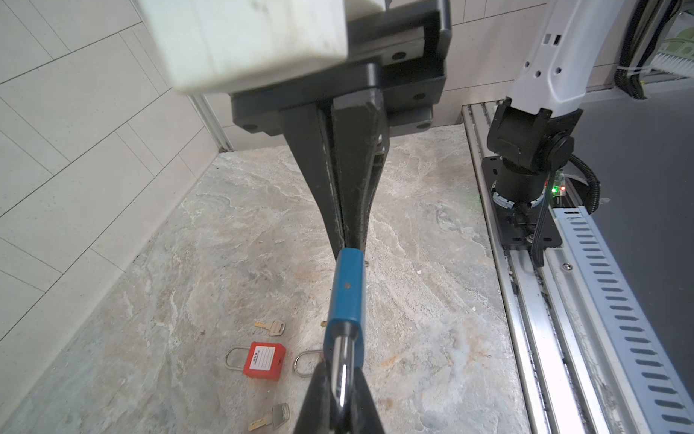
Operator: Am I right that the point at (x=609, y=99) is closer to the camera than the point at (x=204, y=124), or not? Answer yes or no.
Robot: Yes
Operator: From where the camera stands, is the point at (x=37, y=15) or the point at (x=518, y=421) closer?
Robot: The point at (x=518, y=421)
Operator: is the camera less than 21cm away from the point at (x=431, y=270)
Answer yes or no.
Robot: No
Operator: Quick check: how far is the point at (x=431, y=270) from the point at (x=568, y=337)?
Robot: 16cm
